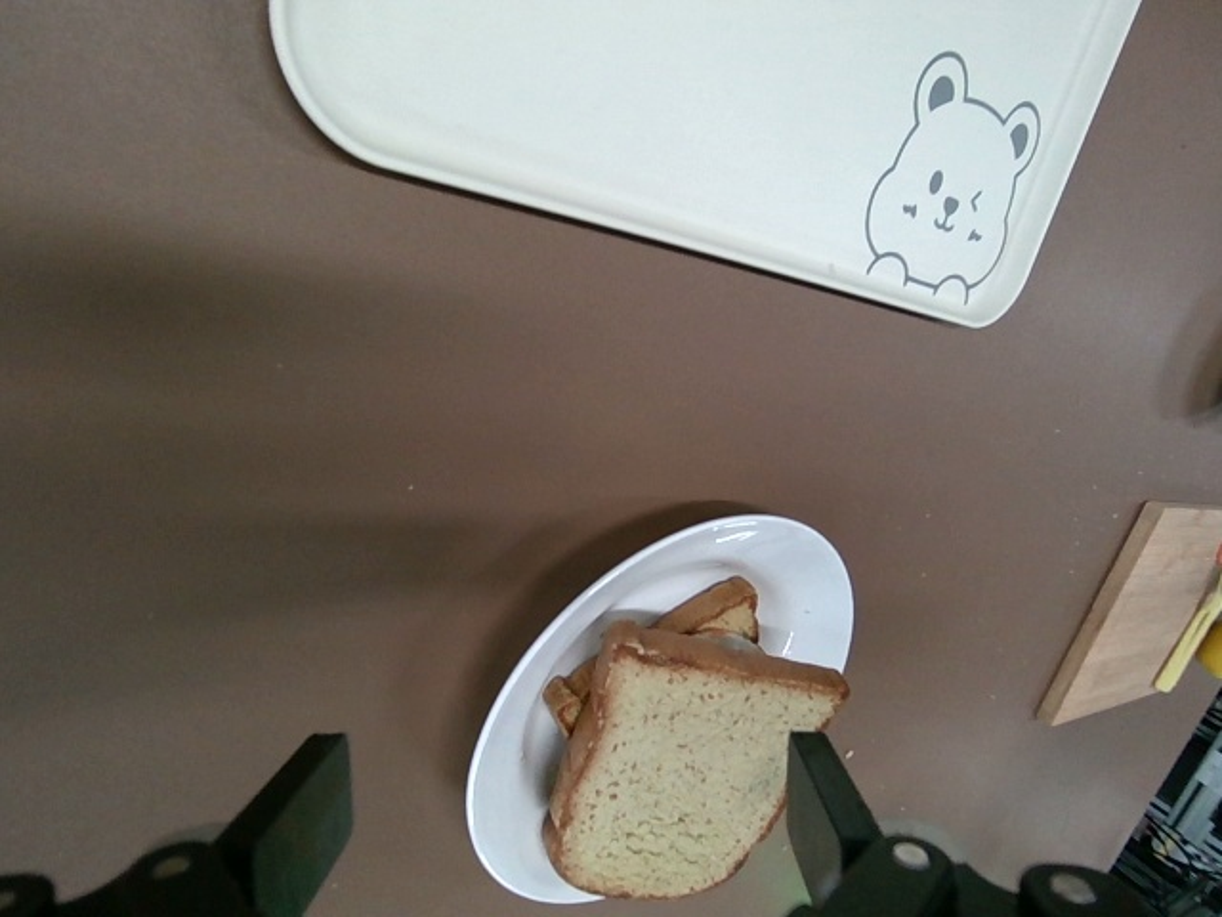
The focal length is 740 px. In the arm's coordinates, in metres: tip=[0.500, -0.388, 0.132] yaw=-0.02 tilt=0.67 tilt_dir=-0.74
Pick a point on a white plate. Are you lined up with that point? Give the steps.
White plate: at (799, 574)
Going straight down, the gripper lands at: (396, 491)
Error right in the picture ≈ 0.179 m
Error up in the picture ≈ -0.092 m
Picture right, in the arm's axes = (cos(yaw), sin(yaw)) = (cos(-0.02), sin(-0.02)) = (1.000, -0.020)
Picture up, in the arm's axes = (-sin(yaw), cos(yaw)) = (0.020, 1.000)
Move = error right · picture right + error up · picture up = 0.179 · (1.000, -0.020) + (-0.092) · (0.020, 1.000) = (0.177, -0.096) m
Goal = tip + move = (0.500, -0.388) + (0.177, -0.096) = (0.677, -0.484) m
Distance to move = √(0.177² + (-0.096)²) = 0.201 m
Lined up (within 0.02 m)? 0.201 ≥ 0.02, so no
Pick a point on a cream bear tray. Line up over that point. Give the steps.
Cream bear tray: at (875, 151)
Going straight down, the gripper lands at: (396, 491)
Error right in the picture ≈ 0.225 m
Error up in the picture ≈ 0.097 m
Picture right, in the arm's axes = (cos(yaw), sin(yaw)) = (cos(-0.02), sin(-0.02)) = (1.000, -0.020)
Picture up, in the arm's axes = (-sin(yaw), cos(yaw)) = (0.020, 1.000)
Move = error right · picture right + error up · picture up = 0.225 · (1.000, -0.020) + 0.097 · (0.020, 1.000) = (0.227, 0.092) m
Goal = tip + move = (0.500, -0.388) + (0.227, 0.092) = (0.727, -0.296) m
Distance to move = √(0.227² + 0.092²) = 0.245 m
Lined up before moving (within 0.02 m)? 0.245 ≥ 0.02, so no
